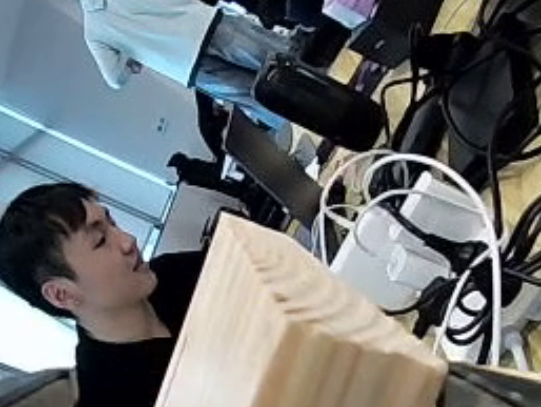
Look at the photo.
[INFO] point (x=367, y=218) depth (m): 0.556
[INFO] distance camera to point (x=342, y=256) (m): 0.579
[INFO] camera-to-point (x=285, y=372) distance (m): 0.091
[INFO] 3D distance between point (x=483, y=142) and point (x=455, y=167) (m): 0.050
